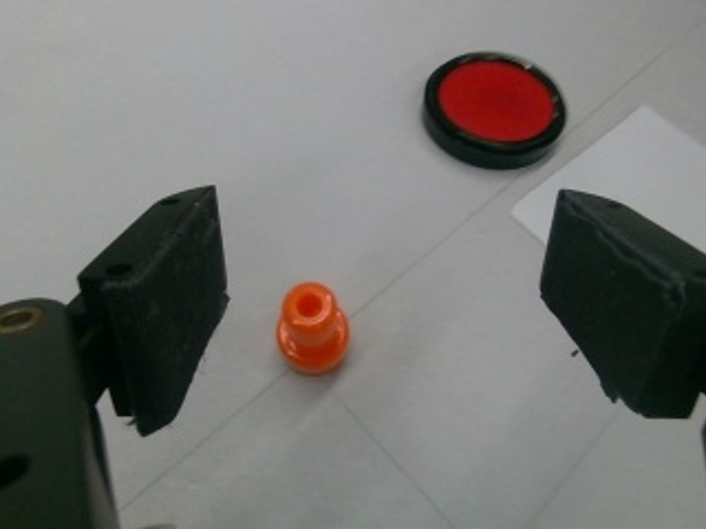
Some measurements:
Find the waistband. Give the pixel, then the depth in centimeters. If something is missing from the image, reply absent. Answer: absent
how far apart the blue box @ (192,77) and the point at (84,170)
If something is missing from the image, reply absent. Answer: absent
